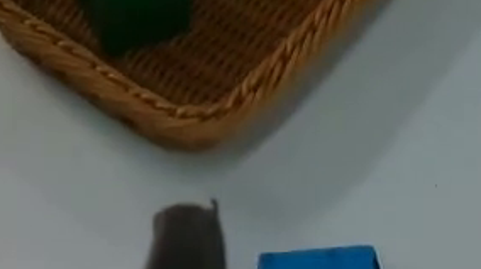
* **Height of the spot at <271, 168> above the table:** 0.0 centimeters
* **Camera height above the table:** 44.1 centimeters
